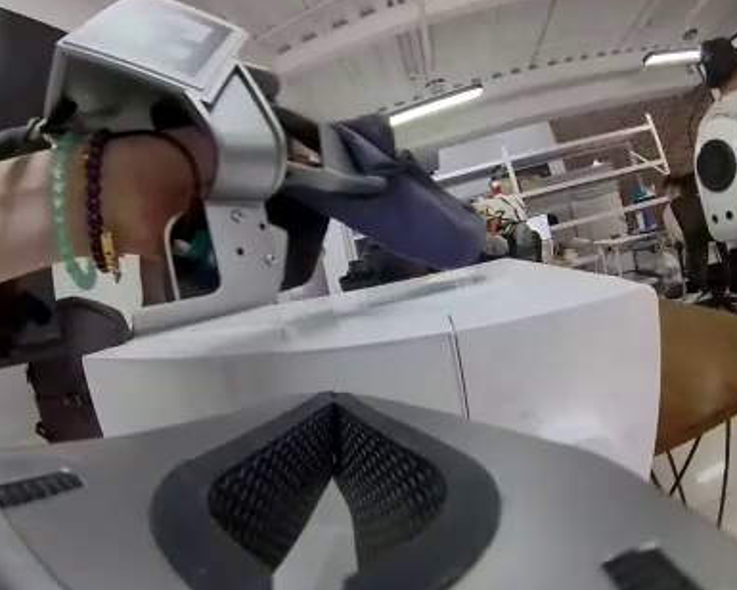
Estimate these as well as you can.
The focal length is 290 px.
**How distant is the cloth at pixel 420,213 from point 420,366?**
11 centimeters.

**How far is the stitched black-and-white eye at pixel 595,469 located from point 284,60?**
I can't see the stitched black-and-white eye here.

